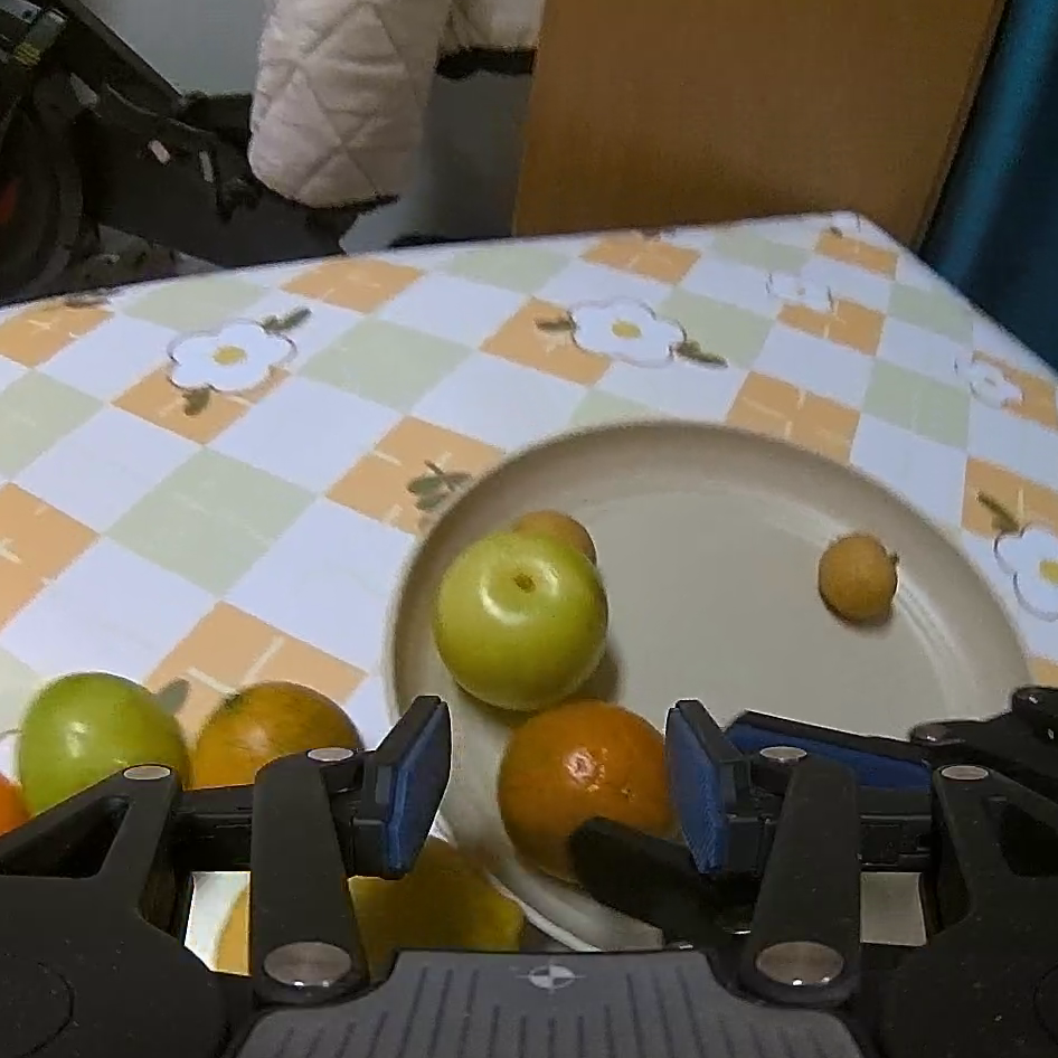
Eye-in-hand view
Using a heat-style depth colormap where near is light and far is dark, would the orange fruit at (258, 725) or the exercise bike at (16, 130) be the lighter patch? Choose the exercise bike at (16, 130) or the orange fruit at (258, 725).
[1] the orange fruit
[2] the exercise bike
1
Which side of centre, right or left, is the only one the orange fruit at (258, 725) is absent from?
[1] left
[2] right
2
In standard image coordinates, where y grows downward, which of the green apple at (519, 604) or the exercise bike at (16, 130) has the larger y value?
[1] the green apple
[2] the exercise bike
1
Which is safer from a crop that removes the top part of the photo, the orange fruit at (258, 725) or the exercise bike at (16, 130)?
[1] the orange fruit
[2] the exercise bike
1
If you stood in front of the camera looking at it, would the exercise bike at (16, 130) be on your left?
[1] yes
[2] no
2
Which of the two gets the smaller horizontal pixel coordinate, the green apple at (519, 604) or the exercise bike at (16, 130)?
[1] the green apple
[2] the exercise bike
2
